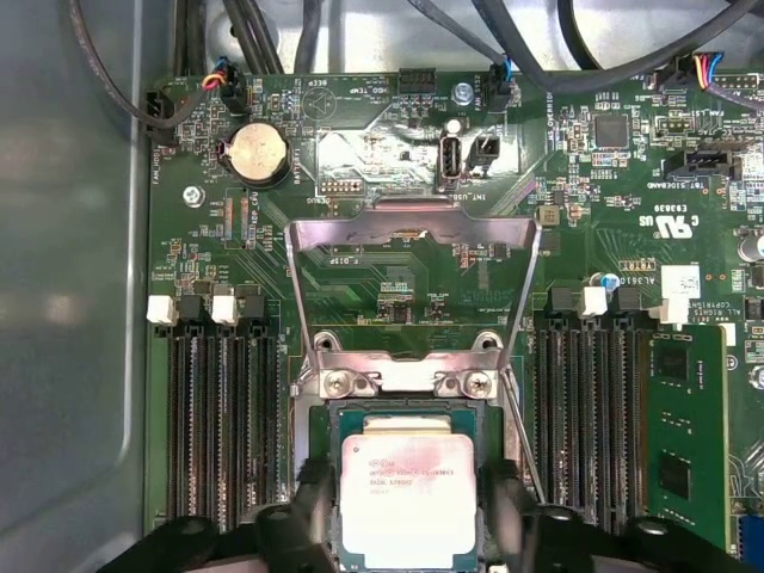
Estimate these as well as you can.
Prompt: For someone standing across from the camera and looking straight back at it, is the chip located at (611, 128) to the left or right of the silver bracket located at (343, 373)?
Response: Left

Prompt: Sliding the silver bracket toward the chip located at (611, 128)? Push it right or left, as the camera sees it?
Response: Right

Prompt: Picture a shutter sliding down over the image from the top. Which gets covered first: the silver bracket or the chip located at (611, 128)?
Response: The chip

